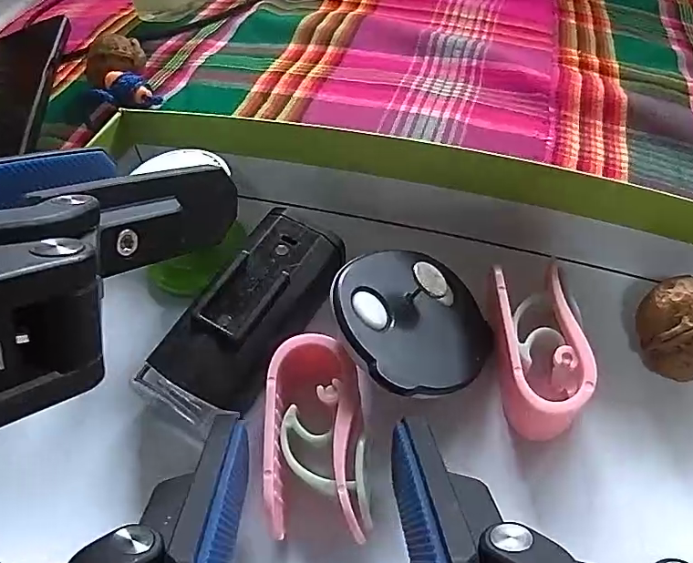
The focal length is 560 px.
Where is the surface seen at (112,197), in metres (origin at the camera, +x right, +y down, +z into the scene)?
(-0.046, -0.017, 0.103)

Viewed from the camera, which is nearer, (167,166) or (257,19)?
(167,166)

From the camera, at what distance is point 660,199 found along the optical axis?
0.14 m

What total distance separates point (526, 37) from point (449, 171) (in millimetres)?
148

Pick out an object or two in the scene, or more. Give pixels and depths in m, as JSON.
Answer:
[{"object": "round black-and-white gadget", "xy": [408, 325], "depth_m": 0.133}, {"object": "pink clip", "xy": [311, 435], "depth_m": 0.125}, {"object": "walnut", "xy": [683, 330], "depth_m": 0.124}]

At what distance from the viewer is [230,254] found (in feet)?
0.56

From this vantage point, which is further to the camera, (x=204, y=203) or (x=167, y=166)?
(x=167, y=166)

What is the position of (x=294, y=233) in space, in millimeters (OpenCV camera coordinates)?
(-14, -13, 153)

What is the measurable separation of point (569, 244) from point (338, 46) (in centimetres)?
15.3

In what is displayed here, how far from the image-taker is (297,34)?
10.28 inches

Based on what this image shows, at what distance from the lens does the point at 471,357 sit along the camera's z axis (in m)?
0.14

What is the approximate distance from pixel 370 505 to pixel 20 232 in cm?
9.8

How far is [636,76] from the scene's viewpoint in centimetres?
22.7

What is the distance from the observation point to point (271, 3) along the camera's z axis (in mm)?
290

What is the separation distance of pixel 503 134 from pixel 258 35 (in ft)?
0.46

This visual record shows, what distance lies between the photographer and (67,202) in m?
0.08

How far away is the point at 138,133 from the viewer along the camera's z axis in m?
0.18

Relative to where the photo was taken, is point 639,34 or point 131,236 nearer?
point 131,236
